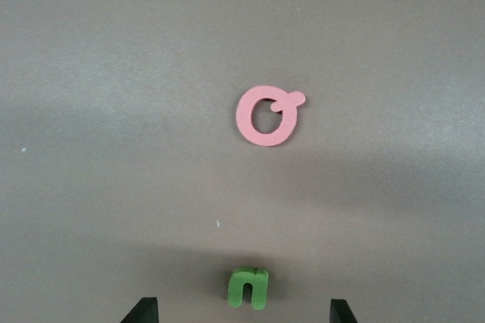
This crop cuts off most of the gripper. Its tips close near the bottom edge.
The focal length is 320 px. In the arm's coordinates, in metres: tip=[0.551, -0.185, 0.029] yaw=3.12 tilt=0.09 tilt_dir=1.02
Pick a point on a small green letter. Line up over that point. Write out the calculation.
Small green letter: pixel (247, 275)
Where the gripper would land: (248, 294)
Offset right in the picture ≈ 0.000 m
Offset up in the picture ≈ 0.013 m
Picture right, in the arm's axes = (cos(yaw), sin(yaw)) = (cos(3.12), sin(3.12)) = (-1.000, 0.022)
Picture up, in the arm's axes = (-sin(yaw), cos(yaw)) = (-0.022, -1.000)
Move = offset right × picture right + offset up × picture up = 0.000 × (-1.000, 0.022) + 0.013 × (-0.022, -1.000) = (0.000, -0.013) m
Target = tip + move = (0.551, -0.185) + (0.000, -0.013) = (0.551, -0.198) m
Distance to move = √(0.000² + (-0.013)²) = 0.013 m
Lined up before the move (within 0.02 m)? 0.013 < 0.02, so yes
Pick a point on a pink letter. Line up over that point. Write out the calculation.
Pink letter: pixel (287, 102)
Where the gripper would land: (248, 294)
Offset right in the picture ≈ 0.024 m
Offset up in the picture ≈ 0.112 m
Picture right, in the arm's axes = (cos(yaw), sin(yaw)) = (cos(3.12), sin(3.12)) = (-1.000, 0.022)
Picture up, in the arm's axes = (-sin(yaw), cos(yaw)) = (-0.022, -1.000)
Move = offset right × picture right + offset up × picture up = 0.024 × (-1.000, 0.022) + 0.112 × (-0.022, -1.000) = (-0.026, -0.111) m
Target = tip + move = (0.551, -0.185) + (-0.026, -0.111) = (0.525, -0.296) m
Distance to move = √((-0.026)² + (-0.111)²) = 0.114 m
Lined up before the move (within 0.02 m)? 0.114 ≥ 0.02, so no
